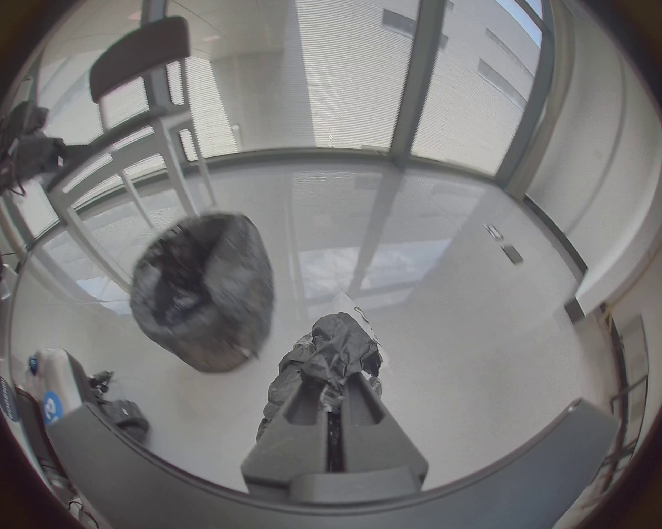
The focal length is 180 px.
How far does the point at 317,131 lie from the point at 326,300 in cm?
105.9

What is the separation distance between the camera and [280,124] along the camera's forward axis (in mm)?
879

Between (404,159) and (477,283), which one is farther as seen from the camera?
(404,159)

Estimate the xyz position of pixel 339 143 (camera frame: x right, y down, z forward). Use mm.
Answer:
(57, -812, 1052)

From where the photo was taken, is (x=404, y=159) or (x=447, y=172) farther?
(x=447, y=172)

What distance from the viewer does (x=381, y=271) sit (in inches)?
21.95

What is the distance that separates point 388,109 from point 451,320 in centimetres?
127.4

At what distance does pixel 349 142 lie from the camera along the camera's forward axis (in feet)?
3.474

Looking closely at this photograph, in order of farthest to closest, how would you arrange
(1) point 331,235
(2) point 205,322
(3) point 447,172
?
(3) point 447,172
(1) point 331,235
(2) point 205,322

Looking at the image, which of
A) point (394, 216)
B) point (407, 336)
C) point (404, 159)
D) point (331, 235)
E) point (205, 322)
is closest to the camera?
point (205, 322)

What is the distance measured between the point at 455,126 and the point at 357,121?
32.85 inches

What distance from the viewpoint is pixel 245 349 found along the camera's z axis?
20.3 centimetres

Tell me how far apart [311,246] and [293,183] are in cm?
45.7

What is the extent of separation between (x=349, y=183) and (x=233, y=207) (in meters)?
0.597

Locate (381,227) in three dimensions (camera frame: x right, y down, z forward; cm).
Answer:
(20.2, -15.3, 69.8)

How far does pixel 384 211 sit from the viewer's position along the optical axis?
767 mm

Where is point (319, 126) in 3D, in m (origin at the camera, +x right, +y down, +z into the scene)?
(-0.072, -0.865, 0.943)

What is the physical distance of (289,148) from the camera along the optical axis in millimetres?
1009

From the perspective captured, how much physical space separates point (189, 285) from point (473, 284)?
0.848m

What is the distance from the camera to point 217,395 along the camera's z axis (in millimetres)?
300

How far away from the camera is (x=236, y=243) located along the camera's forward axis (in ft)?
0.863

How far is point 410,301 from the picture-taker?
1.633ft

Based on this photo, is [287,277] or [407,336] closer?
[407,336]
